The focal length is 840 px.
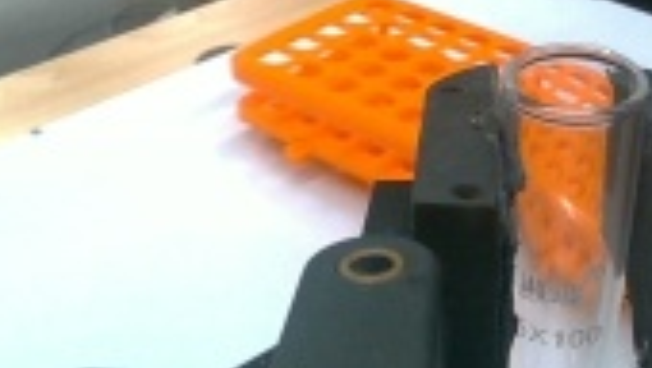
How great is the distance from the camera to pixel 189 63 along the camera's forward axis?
22.88 inches

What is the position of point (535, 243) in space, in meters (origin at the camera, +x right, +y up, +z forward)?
(0.024, -0.007, 0.093)

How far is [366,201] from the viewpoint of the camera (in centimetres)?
42.1

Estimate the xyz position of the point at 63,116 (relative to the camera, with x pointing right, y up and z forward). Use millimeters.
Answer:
(-152, 41, 526)

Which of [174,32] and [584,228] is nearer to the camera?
[584,228]

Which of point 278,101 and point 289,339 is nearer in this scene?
point 289,339

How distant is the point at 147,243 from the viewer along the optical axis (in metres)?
0.40

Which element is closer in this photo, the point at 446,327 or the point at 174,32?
the point at 446,327

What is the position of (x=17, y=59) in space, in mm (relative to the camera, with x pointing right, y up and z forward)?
(-664, 278, 1957)

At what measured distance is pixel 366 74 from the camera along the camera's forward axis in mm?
438

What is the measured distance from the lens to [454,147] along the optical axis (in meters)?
0.09

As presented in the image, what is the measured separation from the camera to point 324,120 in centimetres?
41.3

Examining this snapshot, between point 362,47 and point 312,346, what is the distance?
0.41 m

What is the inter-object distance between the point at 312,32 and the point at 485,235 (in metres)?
0.40

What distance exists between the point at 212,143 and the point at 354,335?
0.41 m

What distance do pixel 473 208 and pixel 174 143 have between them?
0.40 meters

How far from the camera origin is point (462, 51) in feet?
1.49

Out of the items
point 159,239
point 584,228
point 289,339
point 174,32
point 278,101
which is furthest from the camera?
point 174,32

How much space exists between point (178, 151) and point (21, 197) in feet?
0.25

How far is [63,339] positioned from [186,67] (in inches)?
10.37

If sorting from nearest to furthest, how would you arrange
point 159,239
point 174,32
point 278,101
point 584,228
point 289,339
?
point 289,339 → point 584,228 → point 159,239 → point 278,101 → point 174,32

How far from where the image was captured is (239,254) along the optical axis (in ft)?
1.29

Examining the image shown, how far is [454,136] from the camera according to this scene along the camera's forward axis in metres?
0.09
